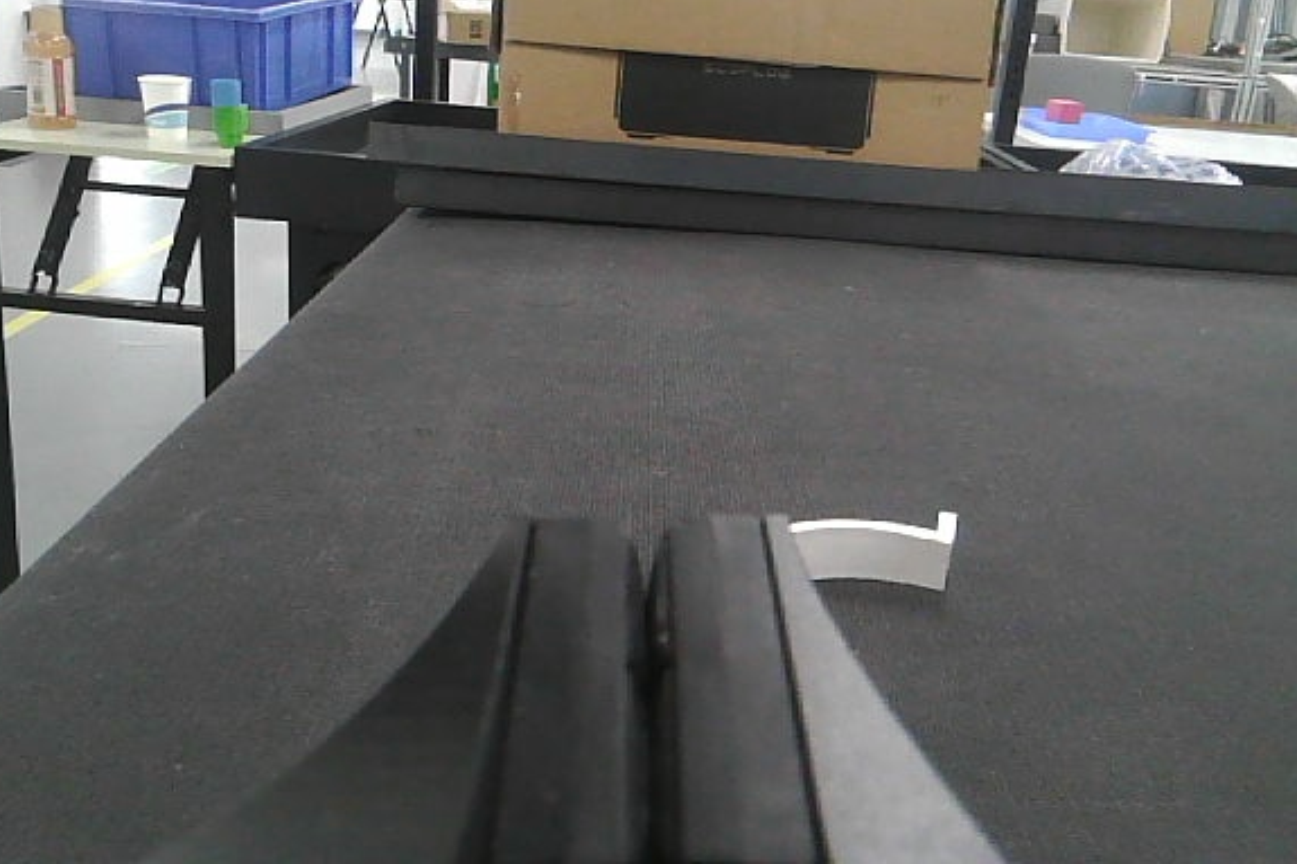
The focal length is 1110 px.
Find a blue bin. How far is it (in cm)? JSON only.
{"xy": [213, 39], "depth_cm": 152.5}
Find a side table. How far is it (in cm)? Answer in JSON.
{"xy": [21, 134], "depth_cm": 142.9}
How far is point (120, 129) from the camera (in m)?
1.487
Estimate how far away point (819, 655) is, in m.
0.088
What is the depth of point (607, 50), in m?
1.016
